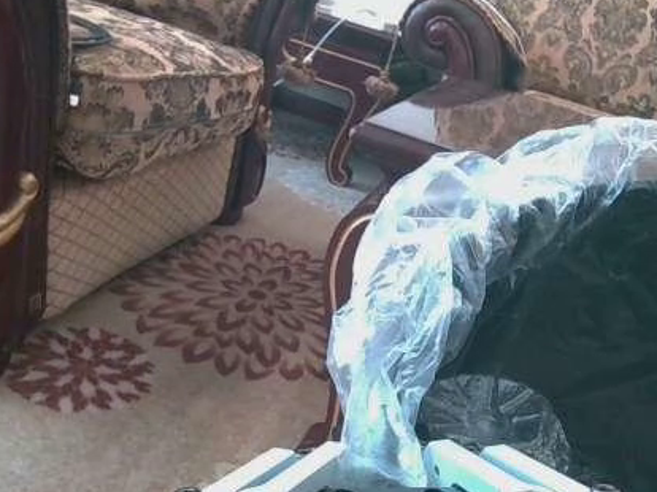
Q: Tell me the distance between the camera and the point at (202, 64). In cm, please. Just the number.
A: 108.0
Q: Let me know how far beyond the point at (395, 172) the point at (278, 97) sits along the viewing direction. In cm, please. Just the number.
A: 220.7
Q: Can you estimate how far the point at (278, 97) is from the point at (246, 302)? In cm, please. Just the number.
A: 178.6
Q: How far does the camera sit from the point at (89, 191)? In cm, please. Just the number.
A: 97.2
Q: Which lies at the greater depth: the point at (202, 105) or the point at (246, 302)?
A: point at (246, 302)
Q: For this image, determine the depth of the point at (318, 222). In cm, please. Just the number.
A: 179.1
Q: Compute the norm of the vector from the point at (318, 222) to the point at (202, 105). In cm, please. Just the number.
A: 75.8
